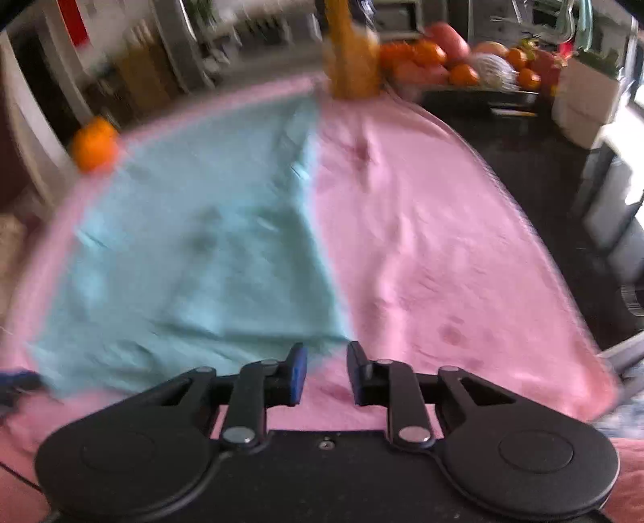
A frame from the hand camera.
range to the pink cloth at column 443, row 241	0.229 meters.
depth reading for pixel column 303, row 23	1.489 meters.
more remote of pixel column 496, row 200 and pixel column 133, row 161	Pixel column 133, row 161.
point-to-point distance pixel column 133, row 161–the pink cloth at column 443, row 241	0.571 meters.
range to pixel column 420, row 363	0.178 meters.
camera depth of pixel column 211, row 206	0.310 meters.
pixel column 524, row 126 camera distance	0.323 meters.
